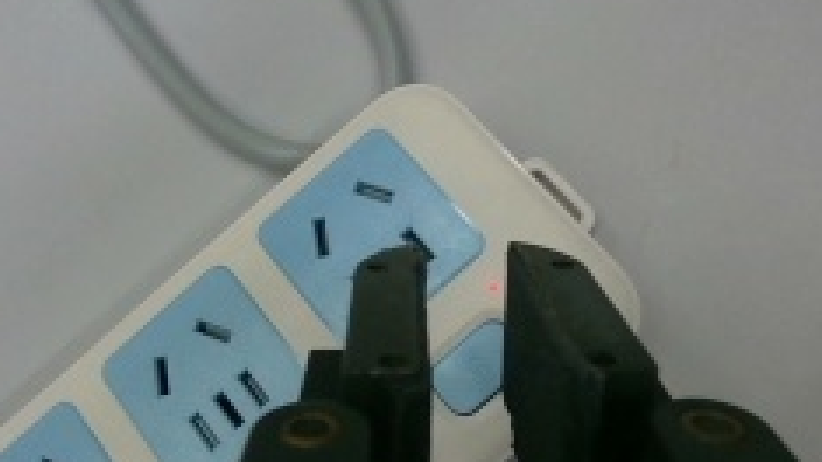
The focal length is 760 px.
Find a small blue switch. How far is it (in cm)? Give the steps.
Position in the image: (466, 369)
Opposite edges: (468, 337), (468, 414)
Apparent size = 414 - 337 = 77 px
Physical size ~ 1.4 cm
Distance from the camera = focal length * physical size / apparent size = 760 * 1.4 / 77 = 13.8 cm
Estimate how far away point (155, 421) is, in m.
0.150
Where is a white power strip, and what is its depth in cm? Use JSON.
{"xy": [239, 376], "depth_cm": 14.8}
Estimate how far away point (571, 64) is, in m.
0.181
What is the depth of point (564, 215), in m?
0.145
